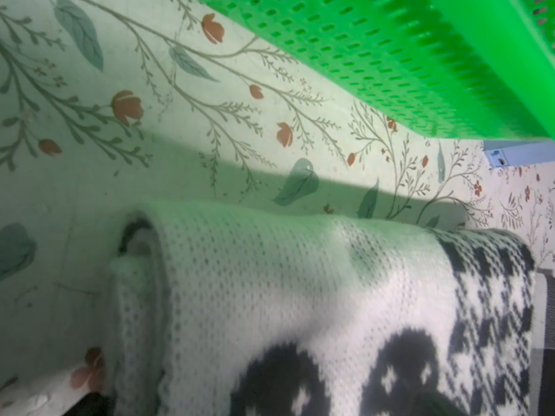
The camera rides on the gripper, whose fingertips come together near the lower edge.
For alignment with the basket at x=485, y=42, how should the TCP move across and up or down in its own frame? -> 5.7 centimeters to the right; 9.1 centimeters up
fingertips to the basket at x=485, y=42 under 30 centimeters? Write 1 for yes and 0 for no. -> 1
